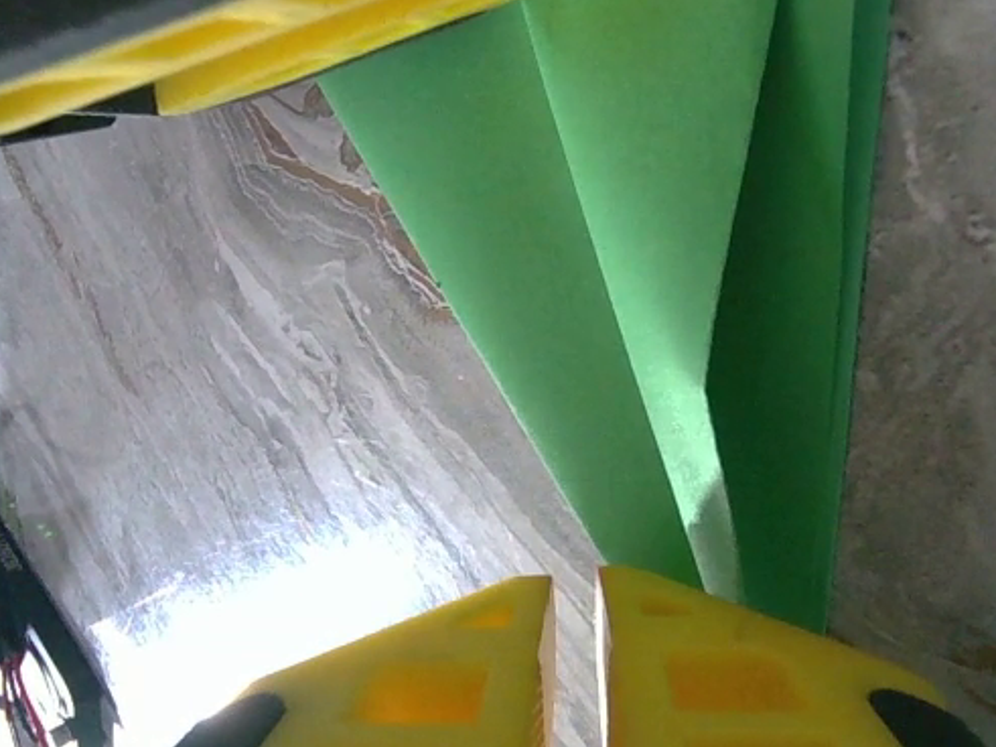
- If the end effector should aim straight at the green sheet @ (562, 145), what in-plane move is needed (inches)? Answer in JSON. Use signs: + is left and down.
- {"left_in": 0.1, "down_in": -2.0}
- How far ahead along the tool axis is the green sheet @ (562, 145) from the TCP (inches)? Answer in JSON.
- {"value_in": 0.9}
